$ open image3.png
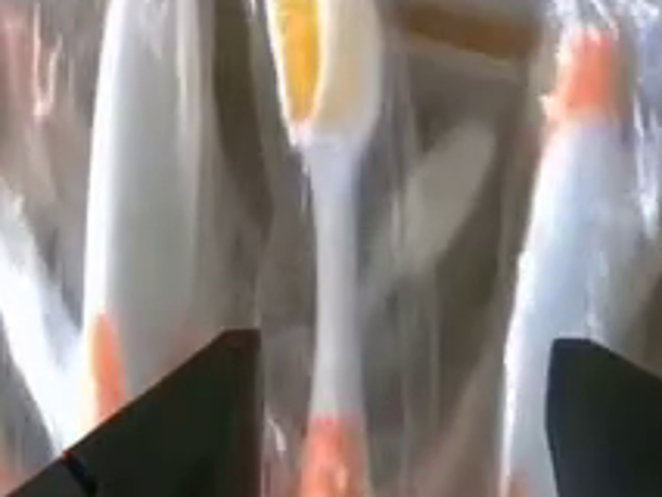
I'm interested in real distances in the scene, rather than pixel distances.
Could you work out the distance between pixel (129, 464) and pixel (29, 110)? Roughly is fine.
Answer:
About 0.07 meters
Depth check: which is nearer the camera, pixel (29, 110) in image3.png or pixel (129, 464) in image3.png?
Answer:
Pixel (129, 464) in image3.png
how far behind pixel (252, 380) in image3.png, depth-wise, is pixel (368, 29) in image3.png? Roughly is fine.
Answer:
About 0.03 meters
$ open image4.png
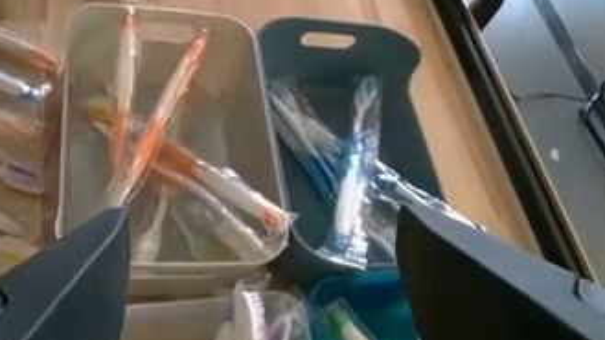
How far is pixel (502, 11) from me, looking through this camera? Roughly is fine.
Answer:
About 2.19 meters
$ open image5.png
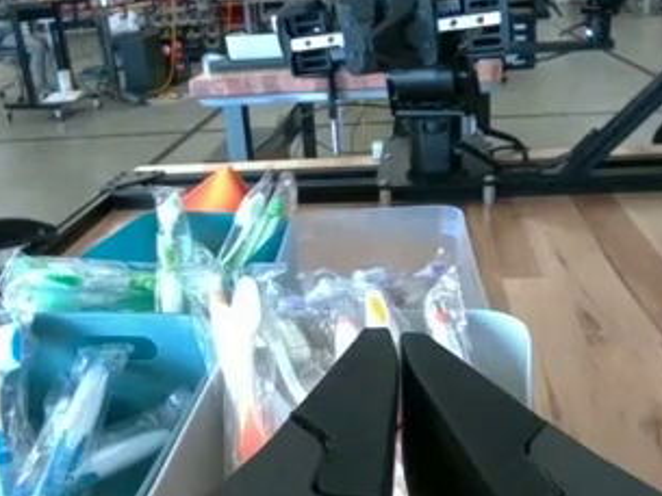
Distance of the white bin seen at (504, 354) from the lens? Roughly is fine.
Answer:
About 0.30 meters
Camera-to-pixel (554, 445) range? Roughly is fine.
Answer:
About 0.07 meters
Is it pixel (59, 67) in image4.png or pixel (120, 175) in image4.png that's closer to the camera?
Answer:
Pixel (120, 175) in image4.png
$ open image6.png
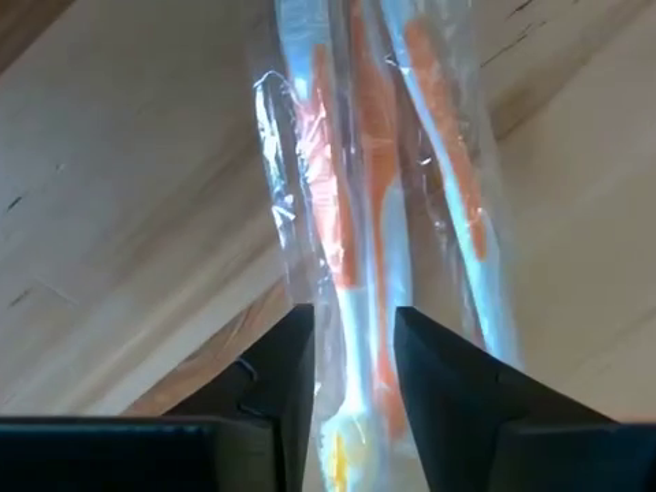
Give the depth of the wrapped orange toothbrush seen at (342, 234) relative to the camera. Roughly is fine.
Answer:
About 0.12 meters
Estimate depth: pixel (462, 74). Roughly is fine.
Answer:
About 0.12 meters
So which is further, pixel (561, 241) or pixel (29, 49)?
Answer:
Pixel (561, 241)
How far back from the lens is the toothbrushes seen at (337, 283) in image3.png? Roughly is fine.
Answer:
About 0.13 meters
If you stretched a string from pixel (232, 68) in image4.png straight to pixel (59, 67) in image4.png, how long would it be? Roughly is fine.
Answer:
About 0.14 meters
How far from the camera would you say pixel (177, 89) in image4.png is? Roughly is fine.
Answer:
About 0.42 meters
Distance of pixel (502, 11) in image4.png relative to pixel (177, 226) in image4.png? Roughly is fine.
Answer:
About 2.06 meters
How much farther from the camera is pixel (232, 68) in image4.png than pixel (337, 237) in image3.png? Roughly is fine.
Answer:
0.33 meters
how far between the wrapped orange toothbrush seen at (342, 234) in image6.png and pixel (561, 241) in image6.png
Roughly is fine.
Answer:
About 0.07 meters
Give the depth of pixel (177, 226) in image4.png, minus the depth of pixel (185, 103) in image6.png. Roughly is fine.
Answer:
0.27 meters
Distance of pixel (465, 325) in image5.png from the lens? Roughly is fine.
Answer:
About 0.31 meters
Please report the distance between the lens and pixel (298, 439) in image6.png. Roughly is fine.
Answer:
About 0.08 meters
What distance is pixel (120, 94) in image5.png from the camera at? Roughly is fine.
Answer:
About 4.32 meters
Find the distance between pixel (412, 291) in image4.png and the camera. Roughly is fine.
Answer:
About 0.10 meters
